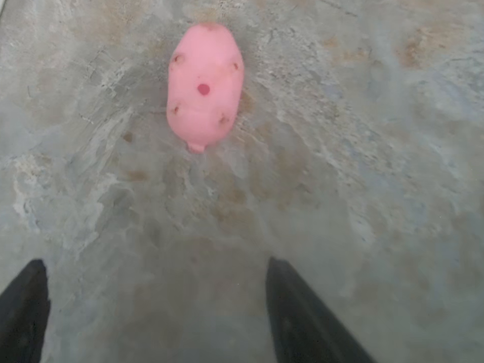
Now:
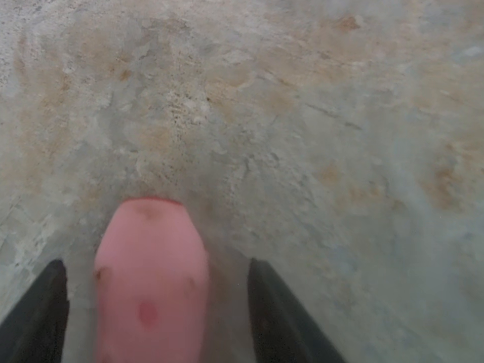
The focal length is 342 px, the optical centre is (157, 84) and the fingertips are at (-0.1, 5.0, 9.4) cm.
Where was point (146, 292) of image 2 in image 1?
[205, 73]
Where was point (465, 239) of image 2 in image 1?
[420, 84]
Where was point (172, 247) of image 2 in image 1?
[224, 48]
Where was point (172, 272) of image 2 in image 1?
[223, 60]
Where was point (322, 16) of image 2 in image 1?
out of view
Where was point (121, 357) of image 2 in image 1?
[187, 103]
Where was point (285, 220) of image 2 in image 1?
[296, 68]
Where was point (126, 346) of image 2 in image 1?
[190, 97]
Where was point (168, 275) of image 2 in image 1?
[220, 62]
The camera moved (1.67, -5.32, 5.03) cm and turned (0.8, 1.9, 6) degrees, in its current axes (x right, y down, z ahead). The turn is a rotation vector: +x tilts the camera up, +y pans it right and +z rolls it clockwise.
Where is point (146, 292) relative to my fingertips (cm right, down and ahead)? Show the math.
Match in image 1: (205, 73)
Lens distortion: small
With the camera's turn undone = (205, 73) rotated by (-0.8, -1.9, -6) degrees = (192, 73)
Disparity in y = 73 - 292 = -219 px
Pixels from centre = 73 - 84 = -11 px
Depth = (focal length * move down - pixels from centre * move ahead) / disparity = (342 * (-5.32) - (-11) * 5.03) / (-219) = (-1819.44 - (-55.33)) / (-219) = -1764.11 / (-219) = 8.1 cm
Right of the camera ≈ -0.2 cm
Down from the camera ≈ 4.6 cm
From the fingertips = (right, down, depth) - fingertips = (-0.2, 4.6, 8.1) - (-0.1, 5.0, 9.4) = (-0.1, -0.4, -1.3) cm
Between the fingers? maybe
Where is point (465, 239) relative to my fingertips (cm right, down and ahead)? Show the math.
Match in image 1: (420, 84)
Lens distortion: small
With the camera's turn undone = (420, 84) rotated by (-0.8, -1.9, -6) degrees = (401, 62)
Disparity in y = 62 - 239 = -177 px
Pixels from centre = 62 - 84 = -22 px
Depth = (focal length * move down - pixels from centre * move ahead) / disparity = (342 * (-5.32) - (-22) * 5.03) / (-177) = (-1819.44 - (-110.66)) / (-177) = -1708.78 / (-177) = 9.7 cm
Right of the camera ≈ 8.8 cm
Down from the camera ≈ 4.1 cm
From the fingertips = (right, down, depth) - fingertips = (8.8, 4.1, 9.7) - (-0.1, 5.0, 9.4) = (8.9, -0.9, 0.3) cm
Between the fingers? no
